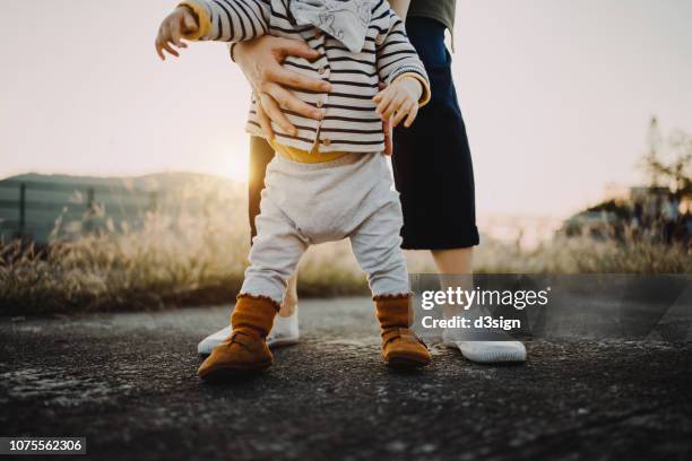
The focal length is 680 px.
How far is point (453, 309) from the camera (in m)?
1.28
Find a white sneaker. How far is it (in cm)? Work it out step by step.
Location: (274, 337)
Edges: (197, 345), (297, 328)
Span in the image = sqrt((297 - 197)^2 + (345 - 328)^2) = 101 px
Actual span: about 19.5 cm
Depth = focal length * actual span / span in the image = 680 * 19.5 / 101 = 131.3 cm
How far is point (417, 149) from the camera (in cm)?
128.9
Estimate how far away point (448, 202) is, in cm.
127.2
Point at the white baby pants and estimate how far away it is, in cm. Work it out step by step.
Location: (327, 219)
Edges: (254, 237), (399, 208)
Span in the image = sqrt((399 - 254)^2 + (237 - 208)^2) = 148 px
Actual span: about 24.3 cm
Depth = focal length * actual span / span in the image = 680 * 24.3 / 148 = 111.6 cm
